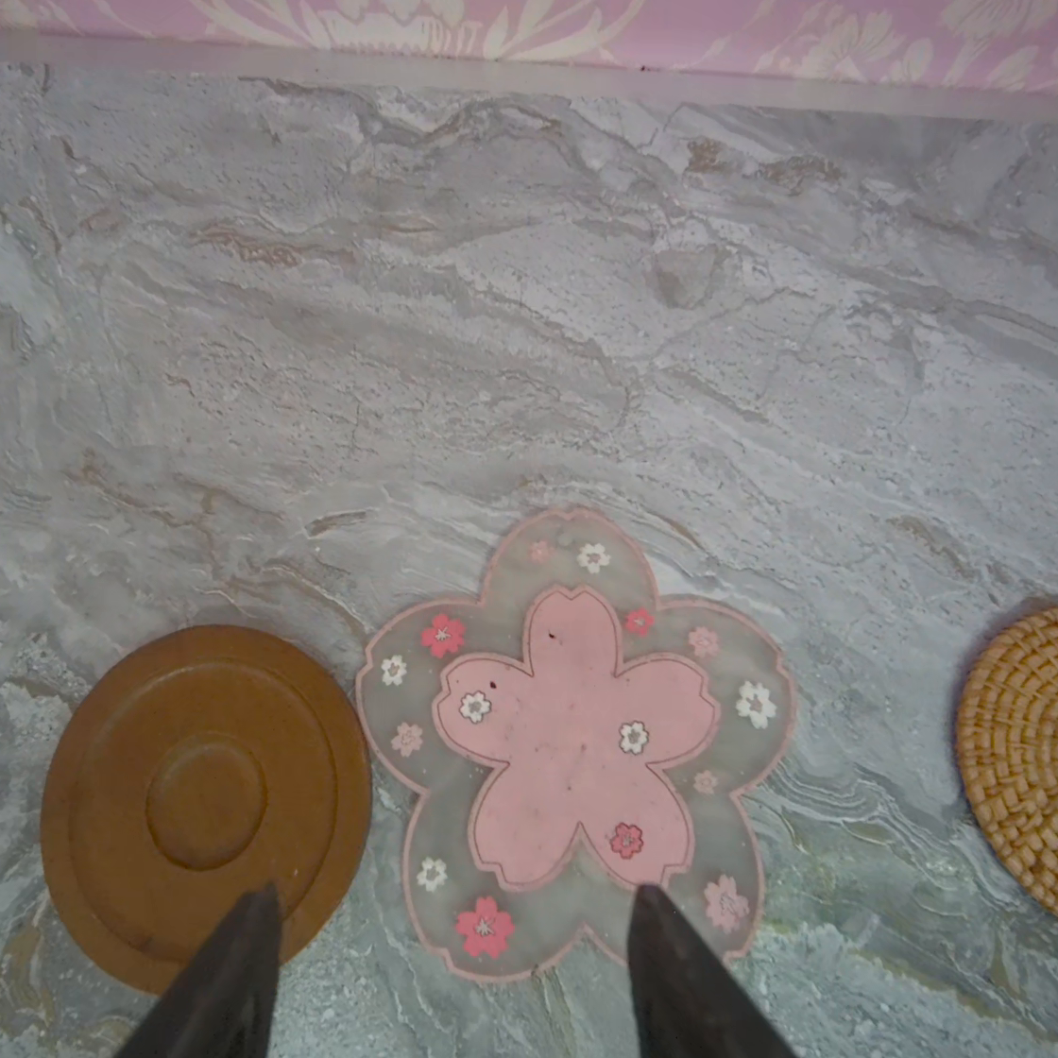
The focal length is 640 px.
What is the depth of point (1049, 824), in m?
0.213
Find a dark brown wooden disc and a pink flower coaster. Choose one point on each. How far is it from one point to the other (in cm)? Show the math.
Dark brown wooden disc: at (206, 804), depth ≈ 21.6 cm
Pink flower coaster: at (573, 746), depth ≈ 22.6 cm
Difference across the image ≈ 12.8 cm
Depth difference = 22.6 - 21.6 = 1.0 cm
Total distance = √(difference across the image² + depth difference²) = √(12.8² + 1.0²) = 12.8 cm
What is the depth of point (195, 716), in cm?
22.2
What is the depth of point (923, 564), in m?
0.242
